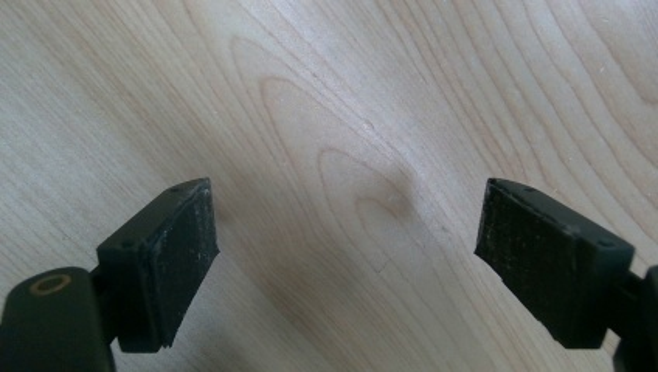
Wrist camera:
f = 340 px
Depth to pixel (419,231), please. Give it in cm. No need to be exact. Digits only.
13
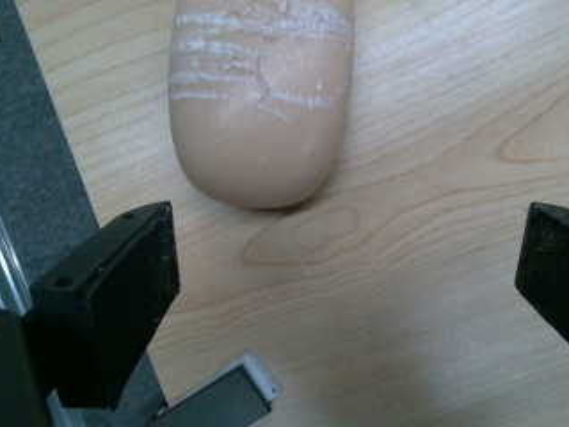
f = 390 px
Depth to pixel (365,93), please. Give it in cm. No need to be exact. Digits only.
14
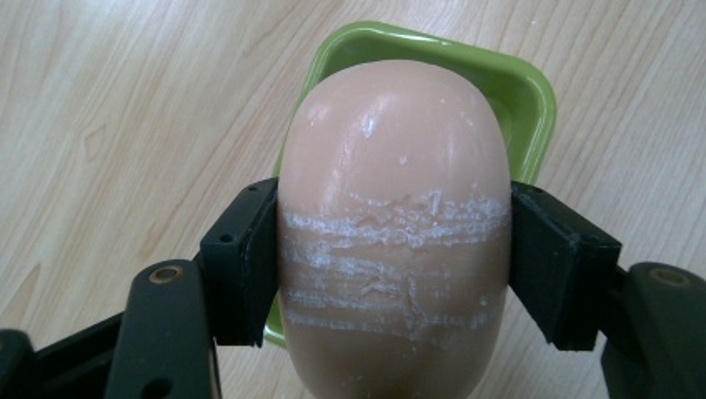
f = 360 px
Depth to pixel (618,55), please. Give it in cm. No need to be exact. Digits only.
16
